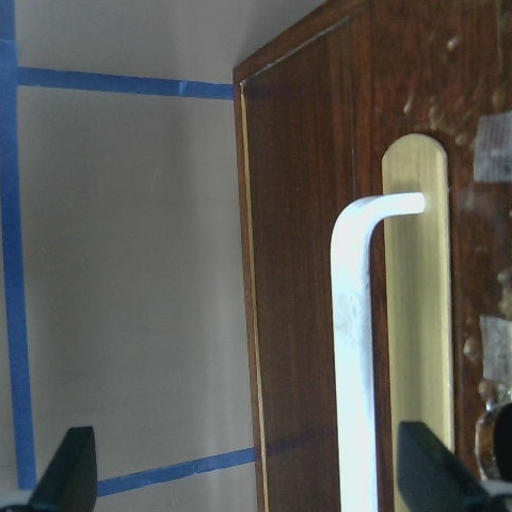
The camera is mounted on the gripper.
**Question:** Determine if the white bent handle at x=349, y=250 is positioned left of the end effector.
(A) Yes
(B) No
**Answer:** B

**Question:** Along the approach direction, how far must the gripper still advance to reach the white bent handle at x=349, y=250?
**Answer:** 0.017 meters.

